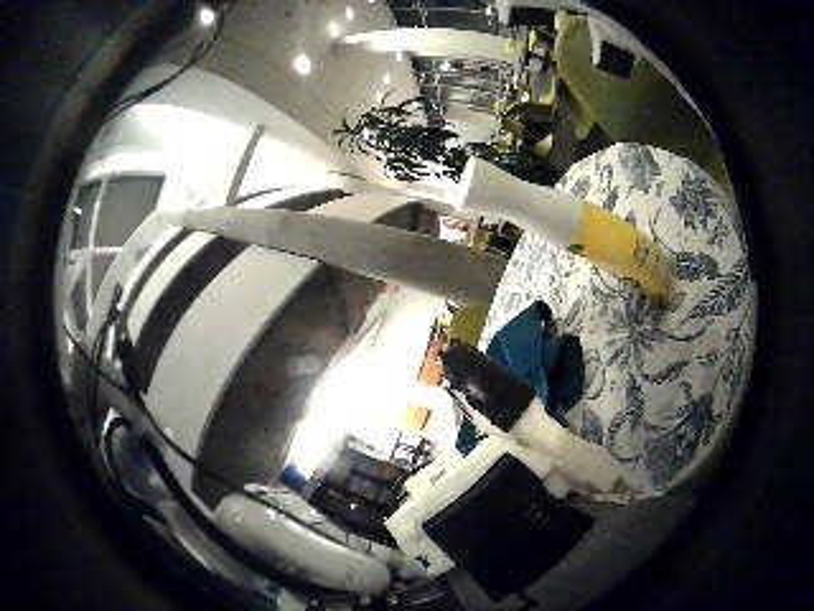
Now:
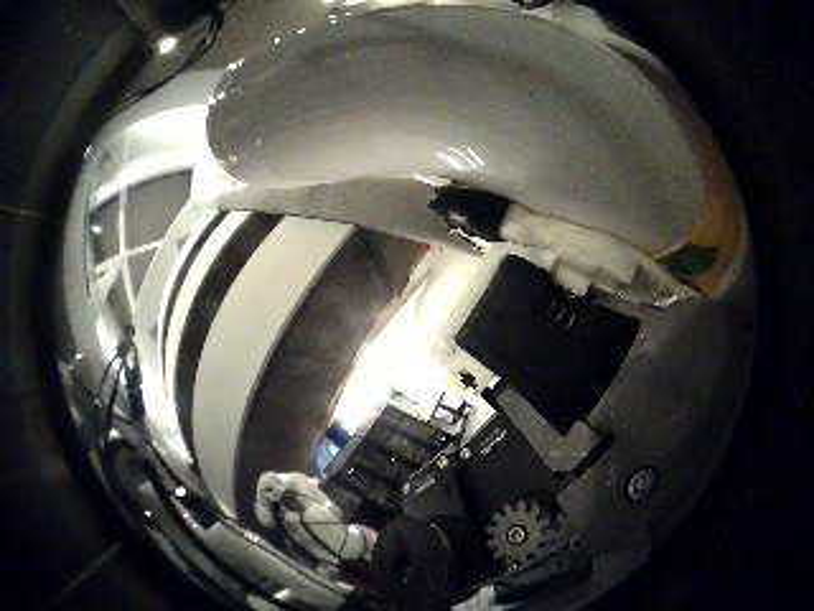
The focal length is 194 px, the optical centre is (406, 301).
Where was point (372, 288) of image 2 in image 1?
[330, 326]
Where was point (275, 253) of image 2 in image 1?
[240, 279]
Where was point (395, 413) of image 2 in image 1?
[353, 455]
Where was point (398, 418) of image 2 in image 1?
[356, 460]
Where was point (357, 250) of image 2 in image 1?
[319, 286]
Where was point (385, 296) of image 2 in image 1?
[342, 334]
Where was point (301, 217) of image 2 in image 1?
[269, 248]
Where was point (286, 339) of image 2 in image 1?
[244, 368]
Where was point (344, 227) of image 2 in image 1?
[310, 262]
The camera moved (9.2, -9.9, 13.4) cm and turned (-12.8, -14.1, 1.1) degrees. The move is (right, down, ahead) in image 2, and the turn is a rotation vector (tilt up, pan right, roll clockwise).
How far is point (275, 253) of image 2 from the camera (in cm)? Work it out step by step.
Same point in image 1: (240, 279)
Lens distortion: too large to triangulate
Depth by eye ~ 201.0 cm
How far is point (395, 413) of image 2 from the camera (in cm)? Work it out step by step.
Same point in image 1: (353, 455)
Lens distortion: too large to triangulate
Depth by eye ~ 359.0 cm
